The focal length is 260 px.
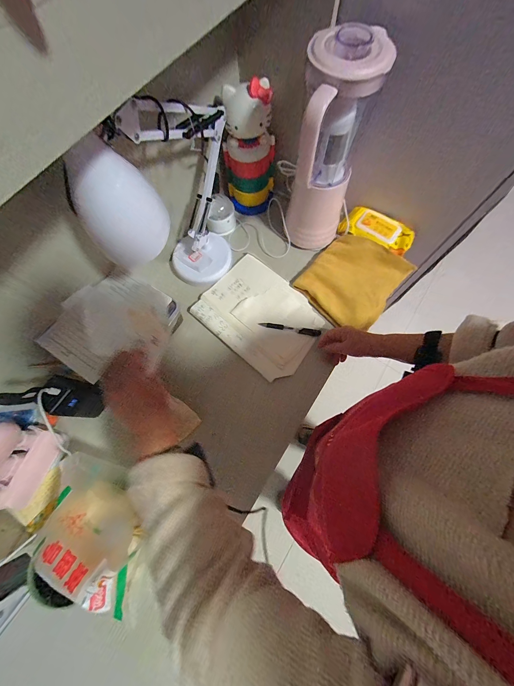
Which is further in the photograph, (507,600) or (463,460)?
(463,460)

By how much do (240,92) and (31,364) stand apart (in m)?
0.650

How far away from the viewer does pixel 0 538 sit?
45.0cm

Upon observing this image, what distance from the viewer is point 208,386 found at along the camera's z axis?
1.873 feet

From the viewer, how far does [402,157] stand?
503mm

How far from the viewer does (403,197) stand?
0.596m

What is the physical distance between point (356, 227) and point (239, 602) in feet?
2.262

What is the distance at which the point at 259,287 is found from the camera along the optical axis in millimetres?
622

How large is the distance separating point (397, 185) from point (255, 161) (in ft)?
1.054

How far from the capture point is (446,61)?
0.327 metres

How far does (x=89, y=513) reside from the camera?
1.299 feet

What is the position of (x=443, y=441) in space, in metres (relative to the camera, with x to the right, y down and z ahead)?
(0.149, 0.078, 0.206)

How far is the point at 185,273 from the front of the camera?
2.048ft

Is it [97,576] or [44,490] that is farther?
[44,490]

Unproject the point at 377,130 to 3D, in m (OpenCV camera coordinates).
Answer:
(0.209, -0.369, 0.449)

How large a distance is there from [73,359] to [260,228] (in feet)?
1.742

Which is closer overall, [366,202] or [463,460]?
[463,460]

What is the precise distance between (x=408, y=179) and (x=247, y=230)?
1.230 ft

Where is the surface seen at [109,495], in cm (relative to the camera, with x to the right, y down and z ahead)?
(-24.1, 25.0, 42.2)

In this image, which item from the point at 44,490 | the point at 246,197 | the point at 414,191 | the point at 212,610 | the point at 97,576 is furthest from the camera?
the point at 246,197

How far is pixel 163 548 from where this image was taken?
0.864 feet

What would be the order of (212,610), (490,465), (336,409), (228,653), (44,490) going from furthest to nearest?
(336,409), (44,490), (212,610), (228,653), (490,465)

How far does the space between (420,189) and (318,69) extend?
0.350 m
